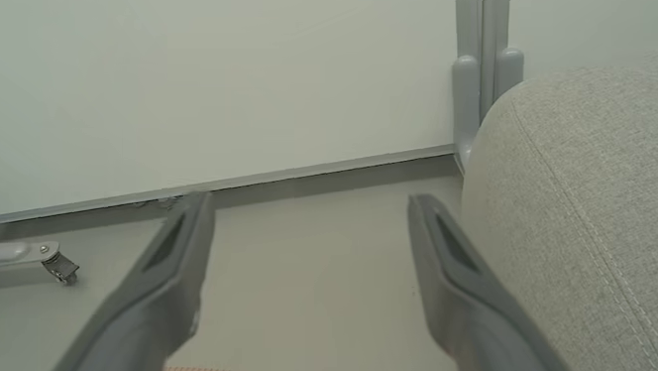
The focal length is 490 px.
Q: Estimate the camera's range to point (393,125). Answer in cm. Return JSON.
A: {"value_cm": 83.9}
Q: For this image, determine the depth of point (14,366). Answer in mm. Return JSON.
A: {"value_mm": 719}
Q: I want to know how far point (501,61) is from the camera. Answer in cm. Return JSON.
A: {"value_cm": 76.3}
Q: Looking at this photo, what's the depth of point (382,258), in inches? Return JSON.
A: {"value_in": 30.7}
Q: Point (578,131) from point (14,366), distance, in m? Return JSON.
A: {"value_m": 0.822}
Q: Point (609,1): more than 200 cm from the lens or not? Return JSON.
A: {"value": false}
